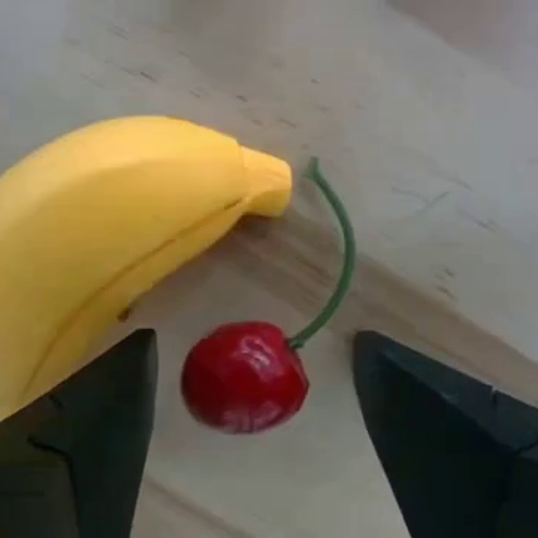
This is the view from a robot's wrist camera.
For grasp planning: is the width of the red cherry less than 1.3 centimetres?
No.
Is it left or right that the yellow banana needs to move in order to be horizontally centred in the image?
Right.
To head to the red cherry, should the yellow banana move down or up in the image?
Down.
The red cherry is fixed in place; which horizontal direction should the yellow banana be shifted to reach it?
Right.
